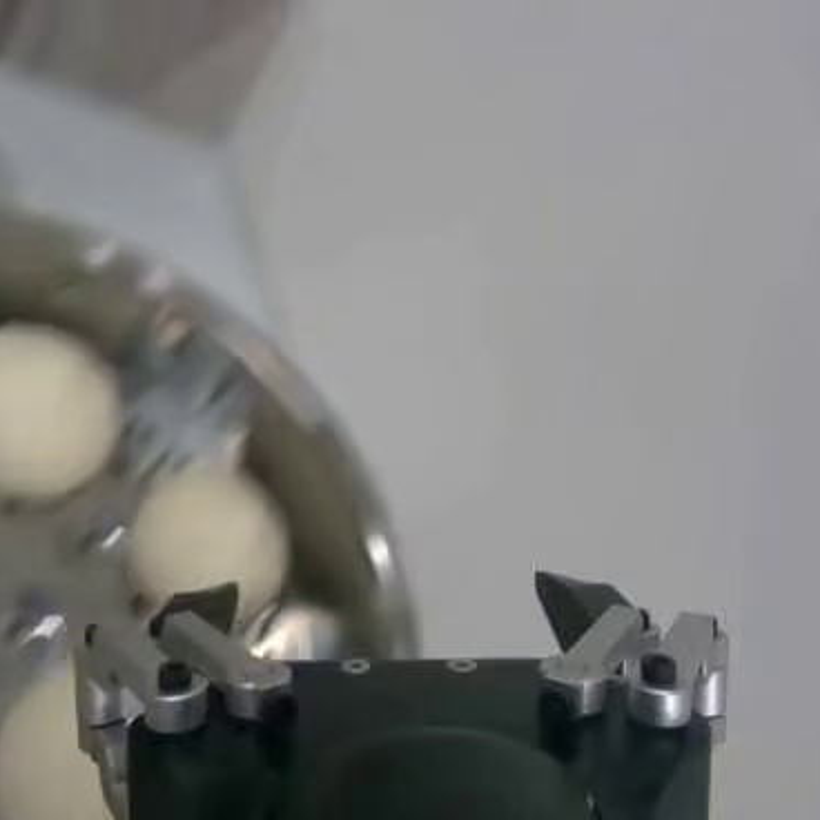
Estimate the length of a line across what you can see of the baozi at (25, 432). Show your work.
Actual size: about 7.8 cm
Edge pixels: (25, 324), (25, 502)
Size in pixels = 502 - 324 = 178 px
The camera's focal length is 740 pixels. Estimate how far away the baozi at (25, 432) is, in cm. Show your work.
Distance from the camera = focal length * actual size / size in pixels = 740 * 7.8 / 178 = 32.4 cm
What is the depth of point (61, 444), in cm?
30.6
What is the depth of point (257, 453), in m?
0.38
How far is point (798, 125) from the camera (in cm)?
40.4
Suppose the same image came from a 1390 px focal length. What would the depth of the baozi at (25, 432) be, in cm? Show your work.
Distance from the camera = focal length * actual size / size in pixels = 1390 * 7.8 / 178 = 60.9 cm
